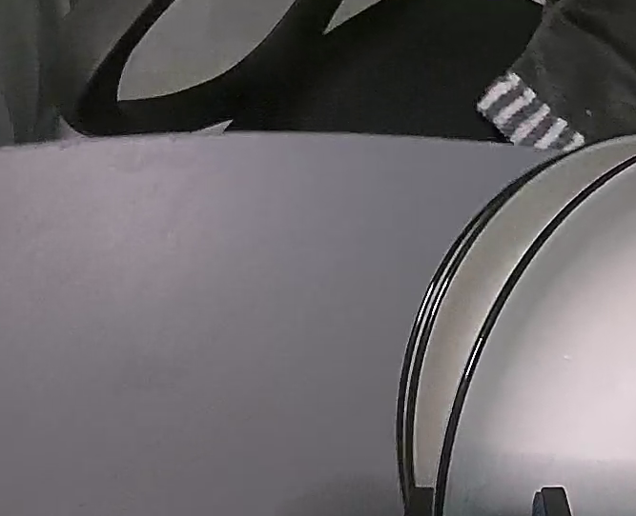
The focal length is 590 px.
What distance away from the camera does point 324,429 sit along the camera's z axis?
16.4 cm

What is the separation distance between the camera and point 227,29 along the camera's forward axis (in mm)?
948

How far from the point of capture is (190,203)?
0.584ft

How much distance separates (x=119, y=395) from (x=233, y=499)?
0.149ft

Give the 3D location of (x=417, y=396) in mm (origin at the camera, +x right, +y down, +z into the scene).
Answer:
(22, 31, 125)

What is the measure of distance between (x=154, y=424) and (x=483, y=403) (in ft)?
0.326

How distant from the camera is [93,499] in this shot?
0.522ft

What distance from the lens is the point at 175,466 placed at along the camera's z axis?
162mm

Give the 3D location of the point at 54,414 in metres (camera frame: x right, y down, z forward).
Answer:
(-0.084, 0.043, 0.164)

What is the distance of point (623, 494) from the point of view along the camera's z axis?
0.371 ft

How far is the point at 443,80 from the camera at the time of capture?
422 mm

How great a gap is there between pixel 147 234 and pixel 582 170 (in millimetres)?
125

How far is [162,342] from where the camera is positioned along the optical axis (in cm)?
16.9

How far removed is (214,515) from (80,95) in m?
0.209

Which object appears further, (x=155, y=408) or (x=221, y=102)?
(x=221, y=102)

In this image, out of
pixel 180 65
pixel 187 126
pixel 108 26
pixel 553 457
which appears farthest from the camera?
pixel 180 65

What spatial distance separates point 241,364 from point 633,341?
107 millimetres

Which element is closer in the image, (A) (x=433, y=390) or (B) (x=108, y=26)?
(A) (x=433, y=390)

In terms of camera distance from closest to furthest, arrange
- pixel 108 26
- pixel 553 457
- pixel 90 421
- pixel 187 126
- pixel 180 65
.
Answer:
pixel 553 457 < pixel 90 421 < pixel 108 26 < pixel 187 126 < pixel 180 65

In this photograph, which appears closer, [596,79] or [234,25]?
[596,79]

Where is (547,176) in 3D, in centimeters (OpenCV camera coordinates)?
(5.3, -2.0, 13.0)

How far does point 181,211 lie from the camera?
17.7 cm

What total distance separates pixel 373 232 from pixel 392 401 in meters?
0.051
